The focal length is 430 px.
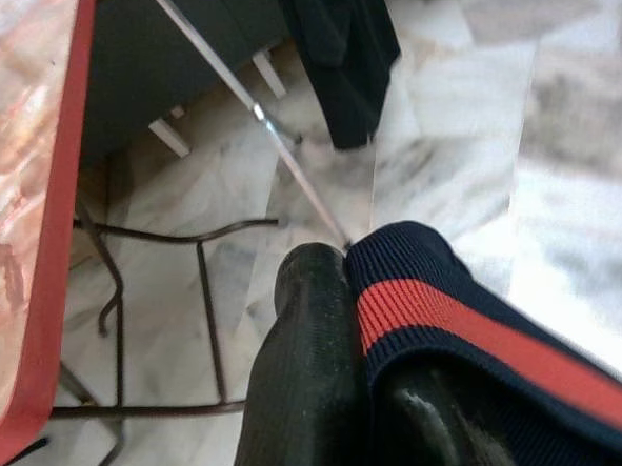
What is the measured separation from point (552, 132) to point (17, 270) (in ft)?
3.200

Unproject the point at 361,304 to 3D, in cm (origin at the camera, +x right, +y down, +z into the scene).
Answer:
(0.8, 1.2, 7.1)

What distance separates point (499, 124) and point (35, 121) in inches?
36.01

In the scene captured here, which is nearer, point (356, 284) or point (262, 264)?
point (356, 284)

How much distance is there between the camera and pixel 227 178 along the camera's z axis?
4.137ft

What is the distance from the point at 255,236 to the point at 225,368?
338 mm

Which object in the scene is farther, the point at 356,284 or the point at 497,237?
the point at 497,237

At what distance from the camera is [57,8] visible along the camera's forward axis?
0.439m

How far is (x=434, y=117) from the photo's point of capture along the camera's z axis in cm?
105.4

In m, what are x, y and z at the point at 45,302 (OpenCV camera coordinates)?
(-0.145, 0.038, 0.237)

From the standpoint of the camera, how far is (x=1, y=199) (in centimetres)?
27.9

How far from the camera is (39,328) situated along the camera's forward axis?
0.225 meters

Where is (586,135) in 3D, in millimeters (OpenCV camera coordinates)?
(567, -201, 864)

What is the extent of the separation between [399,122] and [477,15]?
39.3 centimetres

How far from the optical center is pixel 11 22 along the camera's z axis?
0.481 meters

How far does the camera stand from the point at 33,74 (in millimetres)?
374

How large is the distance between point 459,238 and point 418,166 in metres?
0.217

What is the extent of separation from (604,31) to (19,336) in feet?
3.990

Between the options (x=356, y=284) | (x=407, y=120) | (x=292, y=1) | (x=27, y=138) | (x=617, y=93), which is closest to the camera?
(x=356, y=284)

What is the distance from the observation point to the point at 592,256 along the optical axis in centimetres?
75.5

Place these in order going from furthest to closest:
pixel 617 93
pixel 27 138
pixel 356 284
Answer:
pixel 617 93, pixel 27 138, pixel 356 284

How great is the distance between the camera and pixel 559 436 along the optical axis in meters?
0.071
